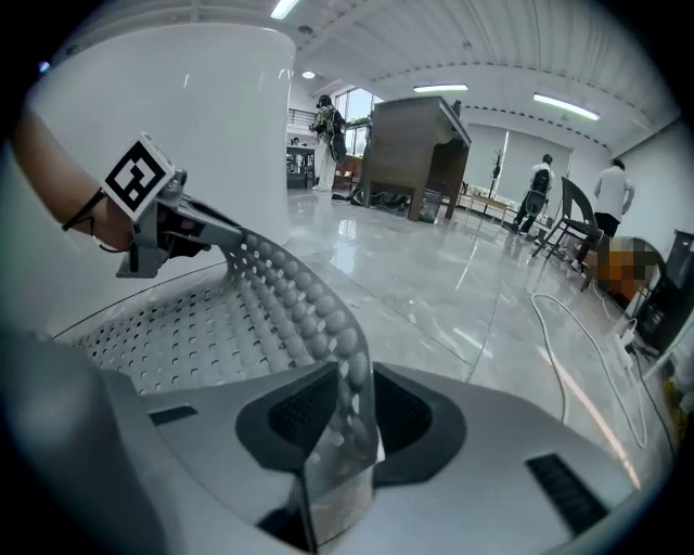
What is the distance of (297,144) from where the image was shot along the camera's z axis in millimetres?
1955

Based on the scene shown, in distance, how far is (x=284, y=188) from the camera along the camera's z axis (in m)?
0.380

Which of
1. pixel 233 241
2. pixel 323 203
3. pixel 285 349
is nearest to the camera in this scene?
pixel 285 349

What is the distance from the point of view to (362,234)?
0.585 m

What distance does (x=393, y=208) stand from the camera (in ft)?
4.207

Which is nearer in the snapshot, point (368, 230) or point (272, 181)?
point (272, 181)

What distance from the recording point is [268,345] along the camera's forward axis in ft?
0.472

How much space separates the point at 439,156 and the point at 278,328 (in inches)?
69.25

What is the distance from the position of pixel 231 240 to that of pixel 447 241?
2.534 feet

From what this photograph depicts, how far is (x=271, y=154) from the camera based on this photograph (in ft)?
0.986

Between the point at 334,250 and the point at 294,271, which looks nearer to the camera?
the point at 294,271

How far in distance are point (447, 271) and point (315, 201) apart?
46.15 inches

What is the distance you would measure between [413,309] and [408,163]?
0.921 meters

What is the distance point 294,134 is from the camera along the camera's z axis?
1.865 metres

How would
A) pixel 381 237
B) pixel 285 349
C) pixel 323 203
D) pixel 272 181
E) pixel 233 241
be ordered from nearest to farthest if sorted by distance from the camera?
pixel 285 349 → pixel 233 241 → pixel 272 181 → pixel 381 237 → pixel 323 203

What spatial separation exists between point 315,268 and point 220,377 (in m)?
0.262

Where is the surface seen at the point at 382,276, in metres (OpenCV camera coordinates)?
(0.065, -0.007, 0.348)

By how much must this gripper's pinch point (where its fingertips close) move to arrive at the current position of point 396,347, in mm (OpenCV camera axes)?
(65, 36, 97)

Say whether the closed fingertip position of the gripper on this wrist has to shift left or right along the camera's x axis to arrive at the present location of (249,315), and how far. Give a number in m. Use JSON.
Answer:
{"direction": "left", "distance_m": 0.106}

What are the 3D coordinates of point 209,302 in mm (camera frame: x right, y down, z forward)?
(-242, 39, 225)

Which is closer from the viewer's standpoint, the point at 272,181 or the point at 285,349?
the point at 285,349

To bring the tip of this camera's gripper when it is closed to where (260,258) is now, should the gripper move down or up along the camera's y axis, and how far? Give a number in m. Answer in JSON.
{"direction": "up", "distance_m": 0.078}

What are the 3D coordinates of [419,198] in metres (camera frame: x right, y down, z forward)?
(0.381, -0.463, 0.835)

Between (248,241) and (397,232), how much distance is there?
58.4cm

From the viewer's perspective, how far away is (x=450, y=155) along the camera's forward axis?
3.564ft

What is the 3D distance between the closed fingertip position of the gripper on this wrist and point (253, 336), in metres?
0.105

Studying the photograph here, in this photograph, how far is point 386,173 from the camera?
923mm
